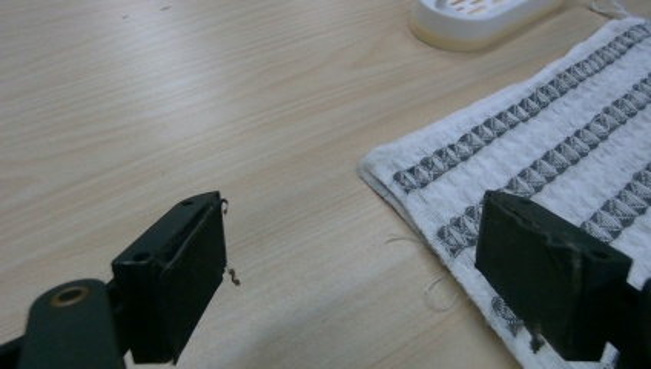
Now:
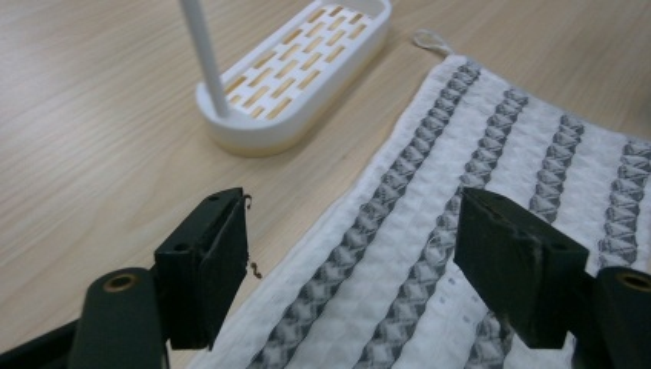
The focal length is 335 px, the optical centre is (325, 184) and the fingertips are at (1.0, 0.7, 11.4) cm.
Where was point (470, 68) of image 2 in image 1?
[647, 27]
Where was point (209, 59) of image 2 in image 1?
out of view
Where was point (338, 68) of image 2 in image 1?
out of view
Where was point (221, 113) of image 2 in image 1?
[437, 5]
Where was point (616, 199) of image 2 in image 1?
out of view
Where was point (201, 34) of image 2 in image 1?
out of view
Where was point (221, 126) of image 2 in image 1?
[429, 9]
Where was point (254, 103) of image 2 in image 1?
[457, 4]
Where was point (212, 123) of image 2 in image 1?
[423, 6]
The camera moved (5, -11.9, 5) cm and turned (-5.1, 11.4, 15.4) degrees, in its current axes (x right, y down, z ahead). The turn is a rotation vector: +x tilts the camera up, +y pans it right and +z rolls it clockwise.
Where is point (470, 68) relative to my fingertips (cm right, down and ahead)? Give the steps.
Same point in image 1: (647, 27)
Lens distortion: small
Corrected for the turn = (647, 27) rotated by (5.1, -11.4, -15.4) degrees = (502, -51)
Shift in y = -51 − 68 = -119 px
Pixels from centre = -51 − 184 = -235 px
Depth = (focal length × move down − pixels from centre × move ahead) ÷ shift = (335 × (-11.9) − (-235) × 5) ÷ (-119) = (-3986.5 − (-1175)) ÷ (-119) = -2811.5 ÷ (-119) = 23.6 cm
Right of the camera ≈ 10.3 cm
Down from the camera ≈ -8.3 cm
Offset = (right, down, depth) − fingertips = (10.3, -8.3, 23.6) − (1.0, 0.7, 11.4) = (9.3, -9.0, 12.2) cm
Would closing now pinch that exact spot? no
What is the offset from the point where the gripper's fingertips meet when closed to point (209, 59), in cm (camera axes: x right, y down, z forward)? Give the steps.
Same point in image 1: out of view, so can't triangulate
Depth ≈ 14.7 cm
Right of the camera = (x − centre x) × depth ÷ focal length = (209 − 325) × 14.7 ÷ 335 = -5.1 cm
Down from the camera = (y − centre y) × depth ÷ focal length = (59 − 184) × 14.7 ÷ 335 = -5.5 cm
Offset = (right, down, depth) − fingertips = (-5.1, -5.5, 14.7) − (1.0, 0.7, 11.4) = (-6.1, -6.2, 3.3) cm
Would closing now pinch that exact spot? no
